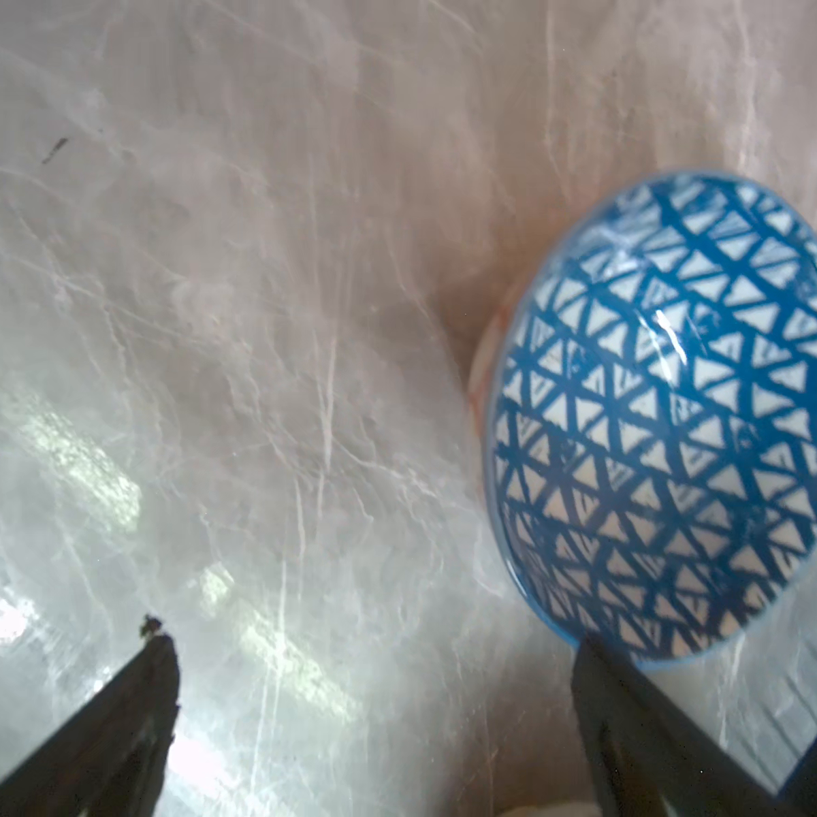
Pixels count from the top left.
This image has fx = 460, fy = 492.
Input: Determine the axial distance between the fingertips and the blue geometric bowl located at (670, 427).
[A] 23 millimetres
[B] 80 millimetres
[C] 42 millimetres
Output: B
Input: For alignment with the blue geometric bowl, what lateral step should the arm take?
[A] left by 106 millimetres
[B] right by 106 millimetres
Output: B
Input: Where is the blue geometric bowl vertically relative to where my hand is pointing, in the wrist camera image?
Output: up by 6 millimetres
